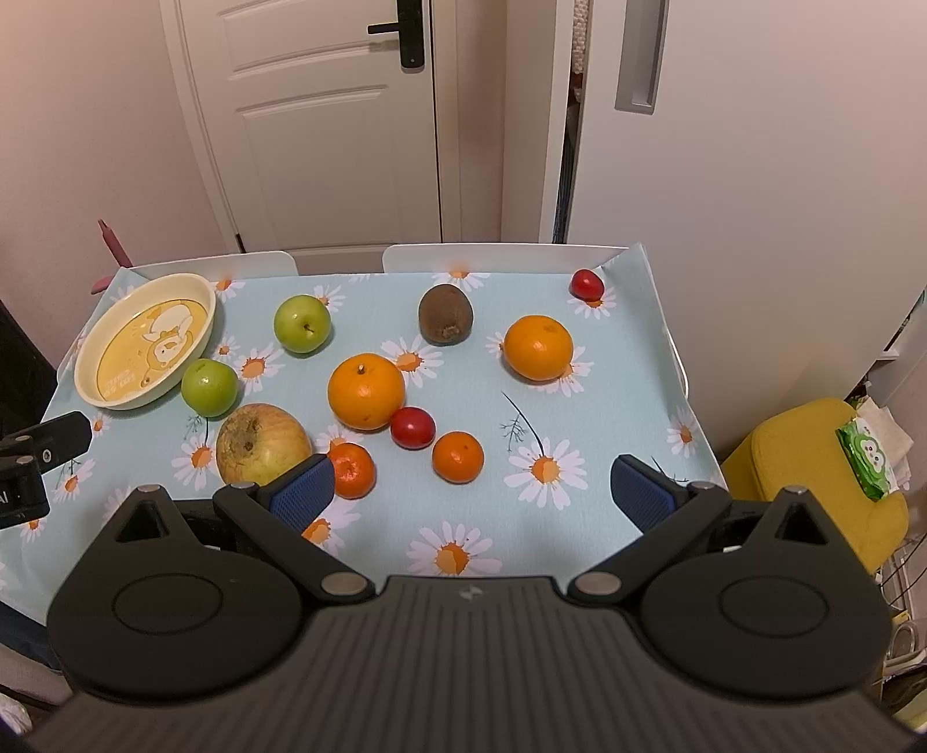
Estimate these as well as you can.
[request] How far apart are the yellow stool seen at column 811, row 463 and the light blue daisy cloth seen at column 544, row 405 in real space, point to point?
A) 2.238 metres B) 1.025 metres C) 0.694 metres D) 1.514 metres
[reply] C
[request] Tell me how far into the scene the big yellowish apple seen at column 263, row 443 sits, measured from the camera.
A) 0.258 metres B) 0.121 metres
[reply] A
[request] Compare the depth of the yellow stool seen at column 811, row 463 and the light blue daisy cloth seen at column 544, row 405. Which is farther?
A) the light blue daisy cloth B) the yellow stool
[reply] B
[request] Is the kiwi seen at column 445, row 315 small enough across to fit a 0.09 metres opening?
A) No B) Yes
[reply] B
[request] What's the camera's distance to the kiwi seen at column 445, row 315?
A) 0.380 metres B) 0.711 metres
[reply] A
